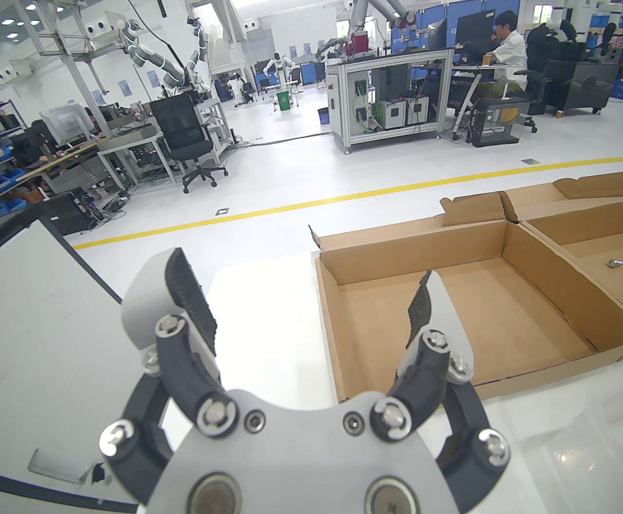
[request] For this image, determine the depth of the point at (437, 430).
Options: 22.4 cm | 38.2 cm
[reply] 22.4 cm
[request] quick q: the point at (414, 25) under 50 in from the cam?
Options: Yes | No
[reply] No
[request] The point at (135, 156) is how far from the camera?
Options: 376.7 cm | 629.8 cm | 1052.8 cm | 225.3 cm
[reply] 376.7 cm
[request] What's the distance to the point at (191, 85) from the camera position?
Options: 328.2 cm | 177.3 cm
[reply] 328.2 cm
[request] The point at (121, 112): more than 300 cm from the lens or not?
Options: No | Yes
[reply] Yes
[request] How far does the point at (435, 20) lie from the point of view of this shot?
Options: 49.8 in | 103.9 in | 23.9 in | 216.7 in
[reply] 103.9 in
